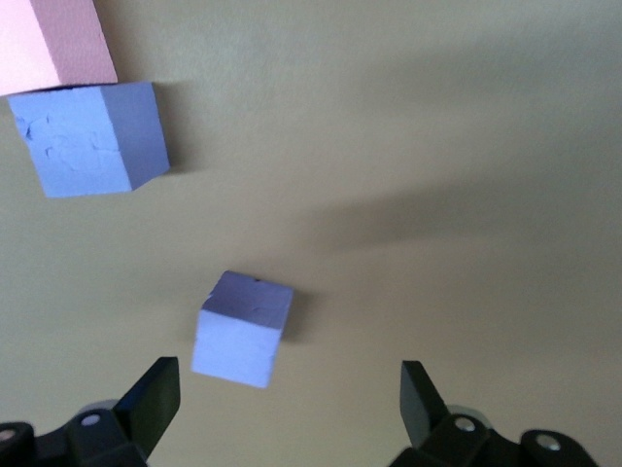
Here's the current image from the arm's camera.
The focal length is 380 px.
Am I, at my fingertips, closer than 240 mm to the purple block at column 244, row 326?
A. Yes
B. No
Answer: A
